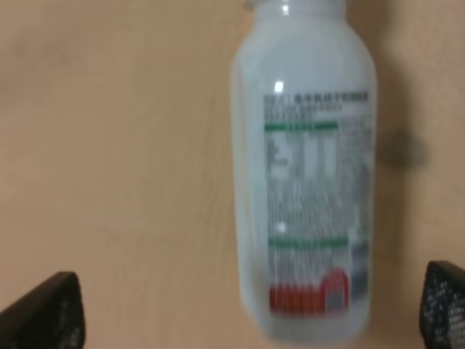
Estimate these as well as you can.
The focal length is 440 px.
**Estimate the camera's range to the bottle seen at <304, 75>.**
0.159 m

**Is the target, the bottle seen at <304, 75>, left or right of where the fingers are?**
Right

